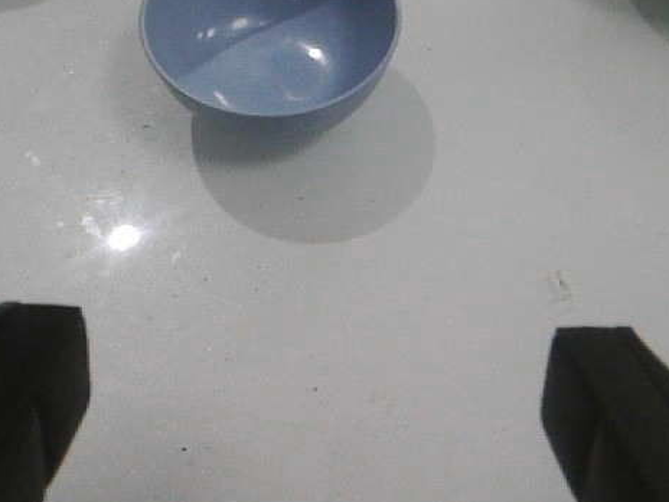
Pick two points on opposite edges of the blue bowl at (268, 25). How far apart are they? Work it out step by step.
True span ~ 13.3 cm
Edges: (142, 30), (398, 30)
Apparent span = 398 - 142 = 256 px
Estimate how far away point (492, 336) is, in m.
0.339
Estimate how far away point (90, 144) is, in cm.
39.3
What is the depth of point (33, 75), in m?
0.418
